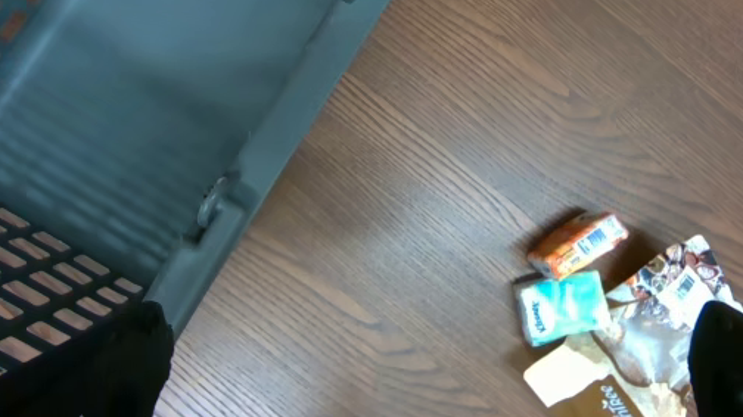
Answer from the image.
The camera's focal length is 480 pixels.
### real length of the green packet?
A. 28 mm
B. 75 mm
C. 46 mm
B. 75 mm

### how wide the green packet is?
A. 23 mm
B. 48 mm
B. 48 mm

